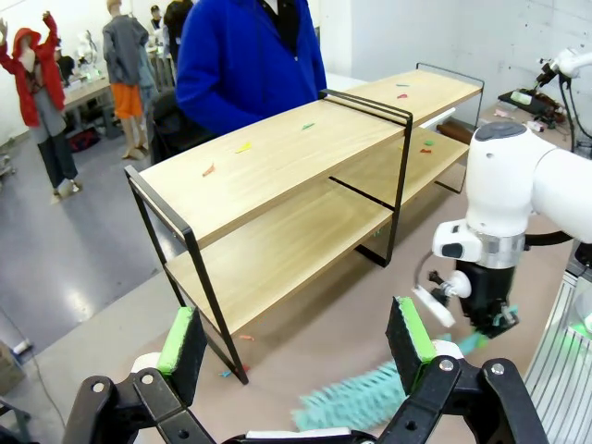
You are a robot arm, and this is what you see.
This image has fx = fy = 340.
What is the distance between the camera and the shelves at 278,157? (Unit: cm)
Approx. 45.9 centimeters.
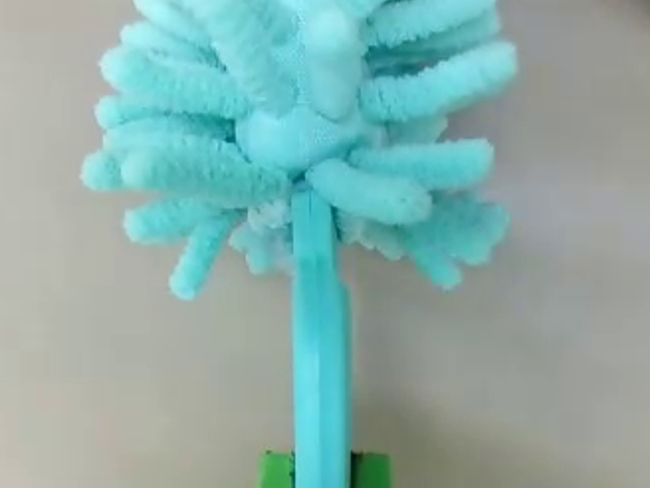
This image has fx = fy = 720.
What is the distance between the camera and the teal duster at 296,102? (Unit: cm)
Approx. 10.6 centimeters.
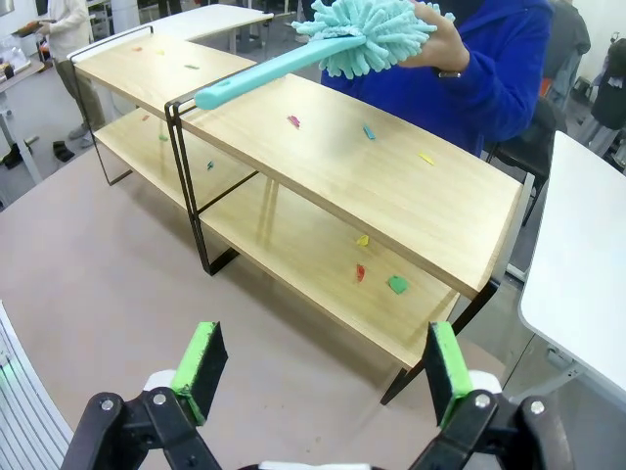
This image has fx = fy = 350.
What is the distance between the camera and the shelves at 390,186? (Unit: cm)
Approx. 34.7 centimeters.
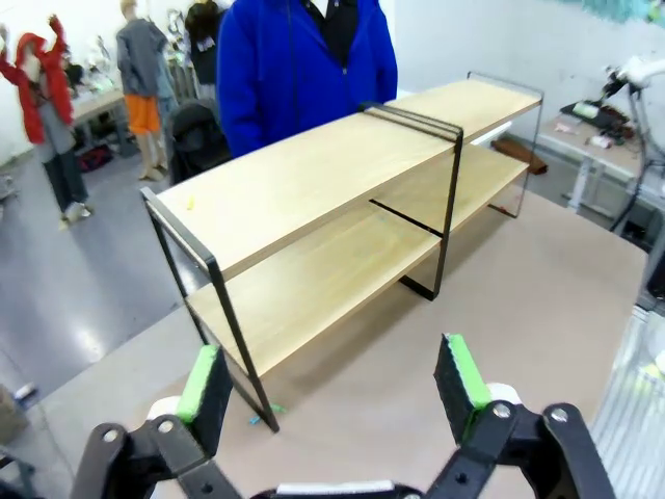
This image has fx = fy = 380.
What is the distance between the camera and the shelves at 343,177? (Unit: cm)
Approx. 45.9 centimeters.
